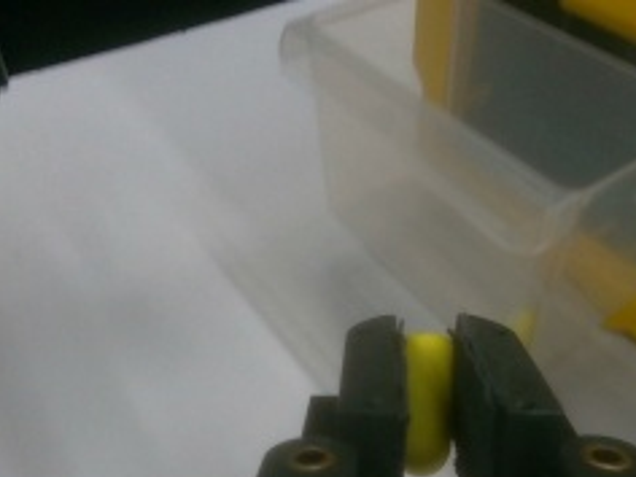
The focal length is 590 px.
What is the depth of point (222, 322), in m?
0.243
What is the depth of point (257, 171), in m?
0.309
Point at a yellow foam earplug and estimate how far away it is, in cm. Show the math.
Pixel: (427, 343)
Edges: (429, 335), (429, 472)
Size in pixels = 472 - 335 = 137 px
True size ≈ 2.1 cm
Depth = focal length * true size / size in pixels = 590 * 2.1 / 137 = 9.0 cm
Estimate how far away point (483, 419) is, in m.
0.077
